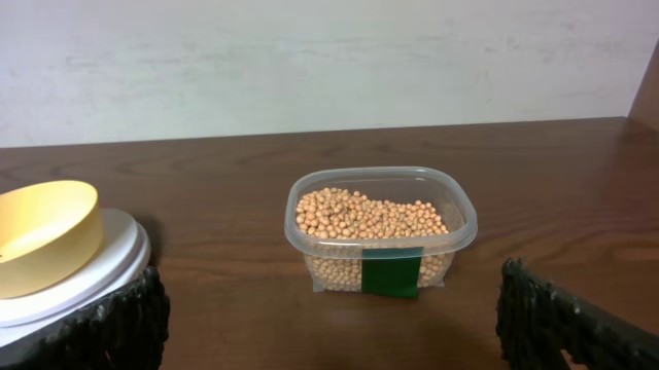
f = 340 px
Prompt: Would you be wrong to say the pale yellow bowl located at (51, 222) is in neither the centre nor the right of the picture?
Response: No

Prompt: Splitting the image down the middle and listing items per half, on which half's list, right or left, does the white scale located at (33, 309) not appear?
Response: Right

